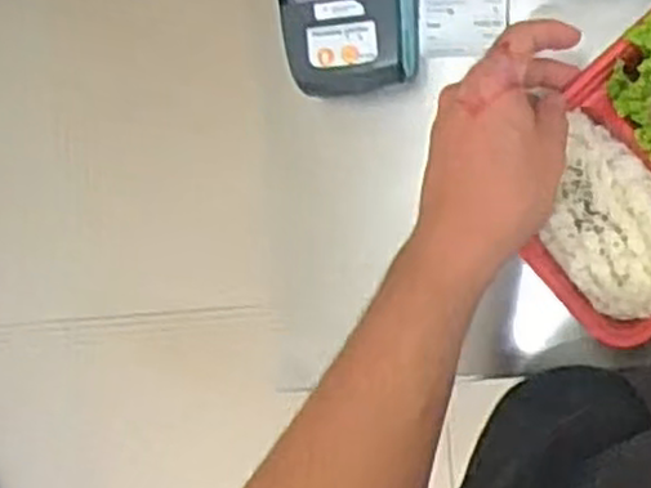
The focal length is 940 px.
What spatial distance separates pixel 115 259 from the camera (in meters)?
1.779

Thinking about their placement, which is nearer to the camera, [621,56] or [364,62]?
[621,56]

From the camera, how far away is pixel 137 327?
5.286 ft

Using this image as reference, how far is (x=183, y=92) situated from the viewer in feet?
5.873

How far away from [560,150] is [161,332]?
1.212m

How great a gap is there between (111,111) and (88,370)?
1.484 feet

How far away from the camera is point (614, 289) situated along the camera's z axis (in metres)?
0.522

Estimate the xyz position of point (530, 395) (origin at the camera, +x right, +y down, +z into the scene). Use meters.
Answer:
(0.113, 0.084, 0.514)

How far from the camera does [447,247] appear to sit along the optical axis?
43.4cm

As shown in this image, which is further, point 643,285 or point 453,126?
point 643,285

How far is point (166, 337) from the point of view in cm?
161.4

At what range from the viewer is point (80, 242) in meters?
1.737

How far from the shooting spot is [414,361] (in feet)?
1.360

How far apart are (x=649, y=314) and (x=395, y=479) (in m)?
0.198

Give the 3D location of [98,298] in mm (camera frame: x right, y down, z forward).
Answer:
(-385, 91, 1762)

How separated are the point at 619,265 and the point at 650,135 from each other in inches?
2.99

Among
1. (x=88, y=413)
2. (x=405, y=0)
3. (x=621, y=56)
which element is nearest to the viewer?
(x=621, y=56)

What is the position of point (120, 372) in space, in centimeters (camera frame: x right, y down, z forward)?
(-31.5, 20.2, 160.2)

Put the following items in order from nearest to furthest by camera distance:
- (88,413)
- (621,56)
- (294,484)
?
(294,484) < (621,56) < (88,413)

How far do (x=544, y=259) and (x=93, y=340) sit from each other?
3.878 ft

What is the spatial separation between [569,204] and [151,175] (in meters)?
1.346

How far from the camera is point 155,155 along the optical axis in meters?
1.803

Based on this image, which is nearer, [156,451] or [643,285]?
[643,285]
